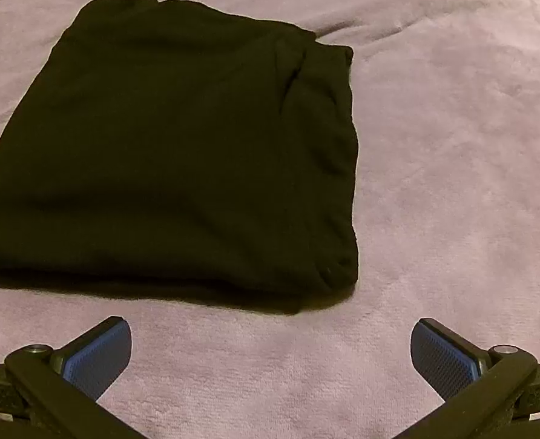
Could you estimate how far the surface at (x=102, y=204) is from the camera? Round it. Around 23 centimeters.
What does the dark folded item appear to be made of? The dark folded item appears to be made of soft fabric.
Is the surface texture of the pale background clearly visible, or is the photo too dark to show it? It is clearly visible.
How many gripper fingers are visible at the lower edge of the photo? Two gripper fingers.
what is distance between the bed near (x=506, y=169) and the black garment near (x=174, y=145)
Round it. Around 22 centimeters.
How far does the camera sit from the black garment near (x=174, y=145)? Round it. Around 25 centimeters.
How far back from the lens is the surface at (x=194, y=343)? Round it. Around 22 centimeters.
